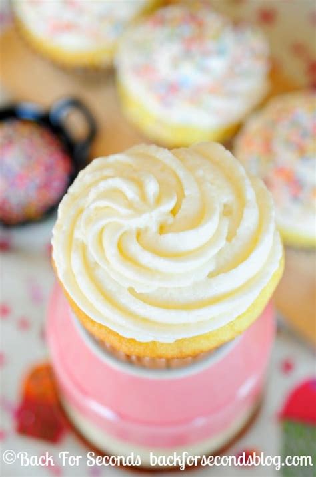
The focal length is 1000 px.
the cupcake at pixel (166,250) distance to camera (meters) = 0.305
depth at the surface at (91,188) (meters) = 0.314
camera depth of the surface at (294,173) (meters) = 0.420
